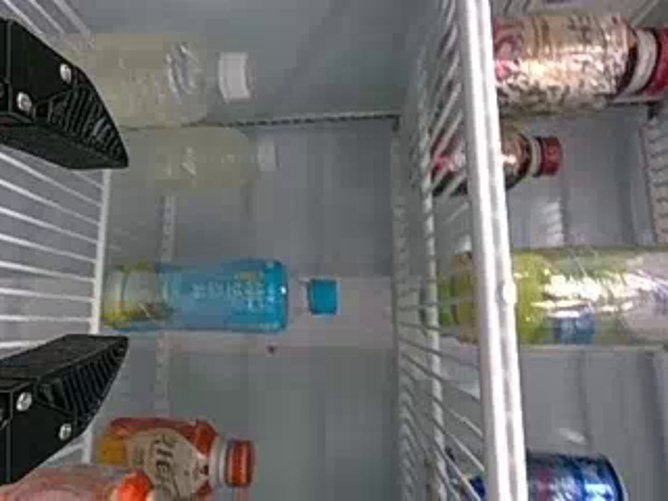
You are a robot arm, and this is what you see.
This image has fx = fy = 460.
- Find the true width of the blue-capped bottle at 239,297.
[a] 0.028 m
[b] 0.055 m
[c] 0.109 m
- [b]
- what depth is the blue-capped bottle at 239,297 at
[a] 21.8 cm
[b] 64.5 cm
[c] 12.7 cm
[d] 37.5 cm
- [d]
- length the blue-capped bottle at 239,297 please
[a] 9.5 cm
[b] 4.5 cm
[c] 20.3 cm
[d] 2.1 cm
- [c]
